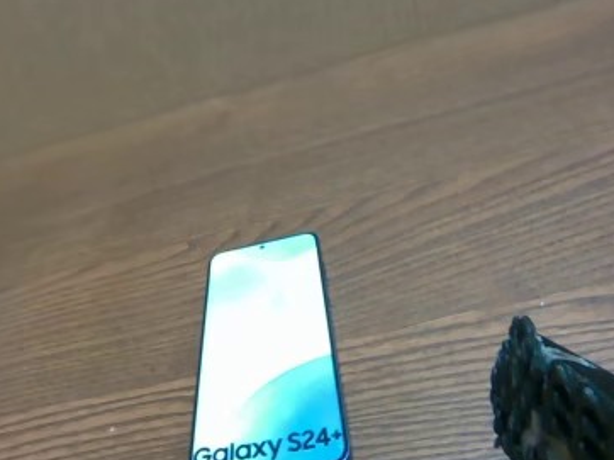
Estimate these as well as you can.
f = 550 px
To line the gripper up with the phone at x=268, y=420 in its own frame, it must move 151 millimetres down.
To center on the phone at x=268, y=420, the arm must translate right.
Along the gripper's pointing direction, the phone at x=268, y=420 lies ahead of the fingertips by 108 millimetres.
